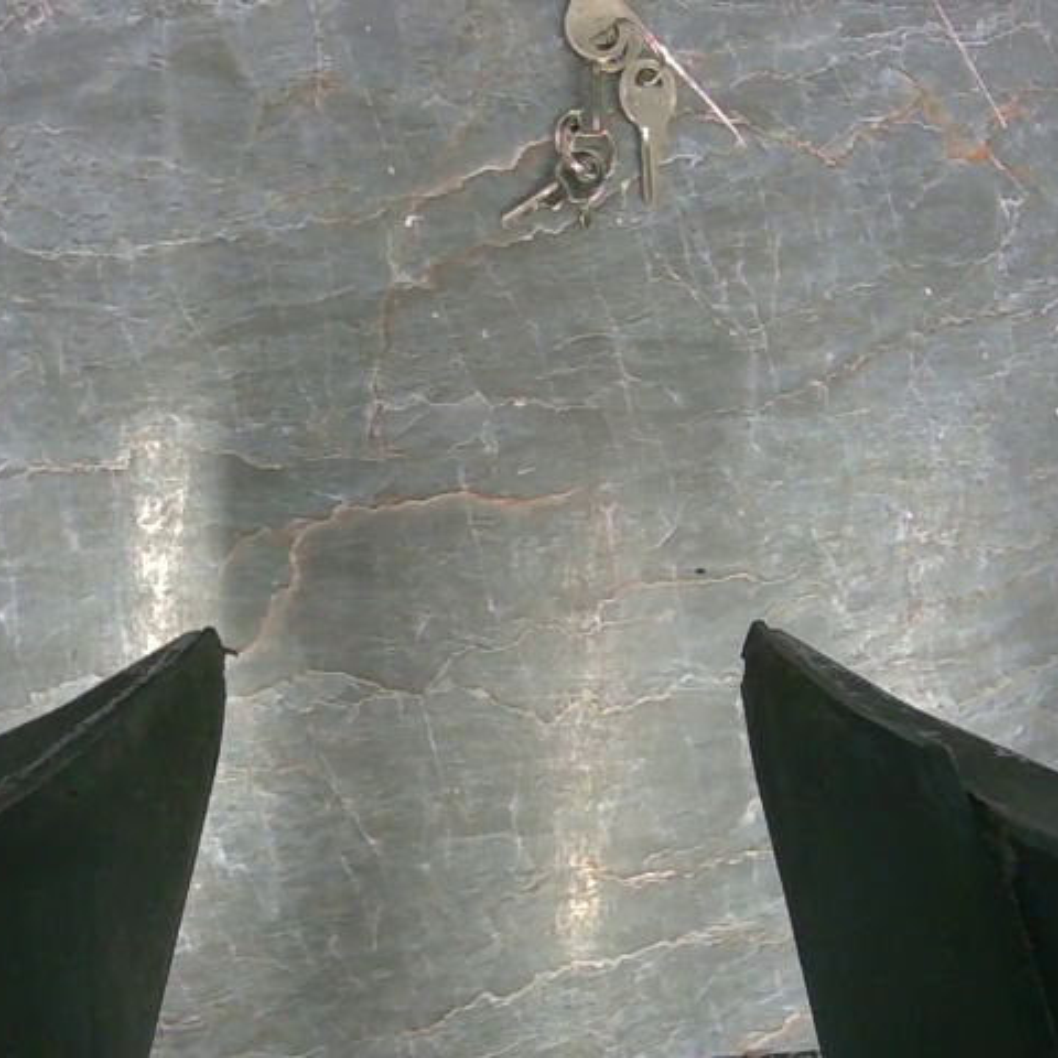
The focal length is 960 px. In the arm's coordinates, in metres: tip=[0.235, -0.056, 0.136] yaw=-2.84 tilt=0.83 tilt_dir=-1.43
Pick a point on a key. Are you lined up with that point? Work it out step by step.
Key: at (649, 93)
Going straight down, the gripper lands at: (408, 568)
Gap right in the image ~ 0.068 m
Gap up in the image ~ 0.136 m
Image right, in the arm's axes = (cos(yaw), sin(yaw)) = (cos(-2.84), sin(-2.84)) = (-0.955, -0.297)
Image up, in the arm's axes = (-sin(yaw), cos(yaw)) = (0.297, -0.955)
Move = gap right * image right + gap up * image up = 0.068 * (-0.955, -0.297) + 0.136 * (0.297, -0.955) = (-0.025, -0.150) m
Goal = tip + move = (0.235, -0.056) + (-0.025, -0.150) = (0.210, -0.206) m
Length of the move = sqrt((-0.025)**2 + (-0.150)**2) = 0.152 m
Lined up (within 0.02 m)? 0.152 >= 0.02, so no
